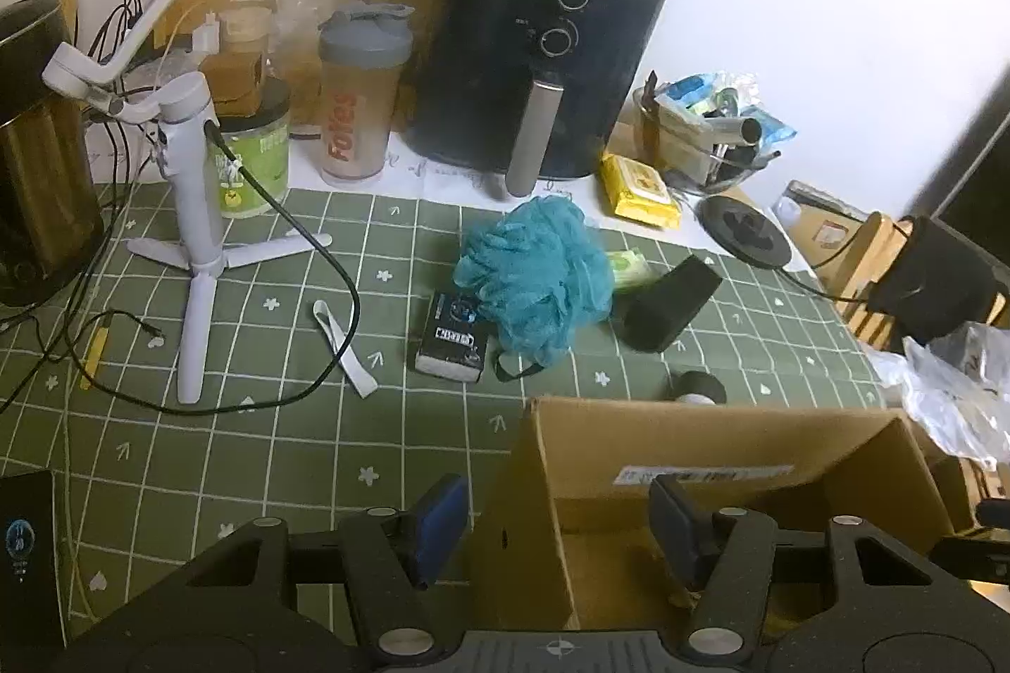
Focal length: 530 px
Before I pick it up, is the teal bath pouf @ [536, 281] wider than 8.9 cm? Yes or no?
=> yes
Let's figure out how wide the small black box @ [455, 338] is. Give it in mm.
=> 49 mm
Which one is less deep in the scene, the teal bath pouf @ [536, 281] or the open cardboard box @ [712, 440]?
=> the open cardboard box
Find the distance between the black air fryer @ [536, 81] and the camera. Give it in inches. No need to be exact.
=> 18 in
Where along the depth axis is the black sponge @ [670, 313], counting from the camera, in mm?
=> 449 mm
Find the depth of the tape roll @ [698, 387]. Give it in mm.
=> 459 mm
